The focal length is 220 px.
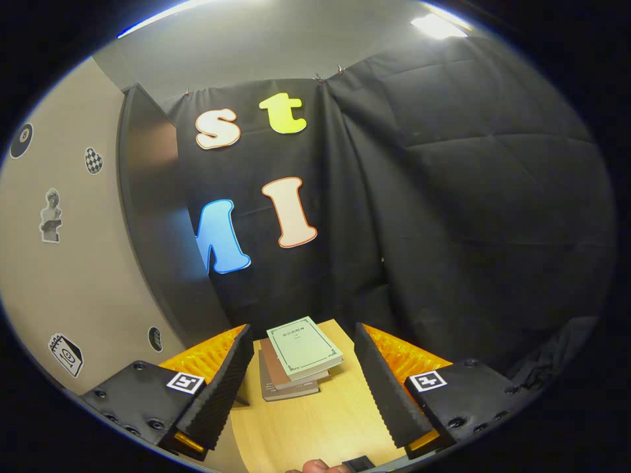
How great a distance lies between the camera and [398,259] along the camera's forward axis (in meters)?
0.760

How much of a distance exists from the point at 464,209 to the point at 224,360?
2.293 ft

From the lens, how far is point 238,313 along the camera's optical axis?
0.748 meters

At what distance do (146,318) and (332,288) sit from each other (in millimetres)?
760

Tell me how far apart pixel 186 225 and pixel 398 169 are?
2.348 feet

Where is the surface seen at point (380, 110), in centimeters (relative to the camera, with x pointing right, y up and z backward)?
(25.9, 55.4, -64.5)

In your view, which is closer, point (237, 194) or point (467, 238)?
point (467, 238)

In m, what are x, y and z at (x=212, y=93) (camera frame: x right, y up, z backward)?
(-0.449, 0.748, -0.653)

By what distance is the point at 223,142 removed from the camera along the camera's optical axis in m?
0.700

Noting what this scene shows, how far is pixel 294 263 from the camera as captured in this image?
2.729 feet

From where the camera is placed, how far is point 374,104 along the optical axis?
2.141ft

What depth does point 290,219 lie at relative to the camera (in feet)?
2.682

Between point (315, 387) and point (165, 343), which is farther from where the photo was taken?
point (315, 387)

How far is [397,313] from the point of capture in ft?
2.652

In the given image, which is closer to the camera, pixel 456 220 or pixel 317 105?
pixel 456 220

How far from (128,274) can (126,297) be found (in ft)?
0.133

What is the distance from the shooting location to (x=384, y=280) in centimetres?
84.9
